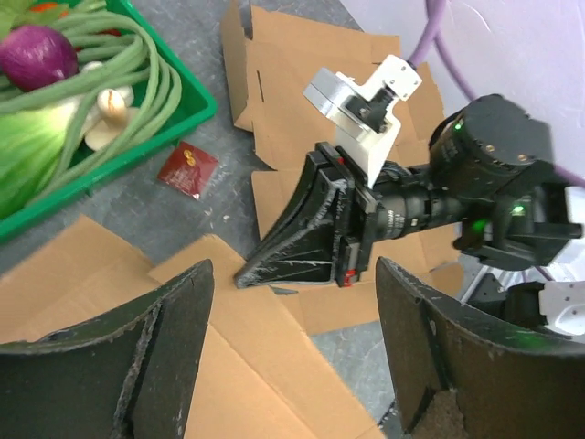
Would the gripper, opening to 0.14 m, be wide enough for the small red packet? Yes
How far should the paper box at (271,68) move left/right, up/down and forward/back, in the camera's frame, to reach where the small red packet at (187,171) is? Left 0.102 m, down 0.191 m, back 0.124 m
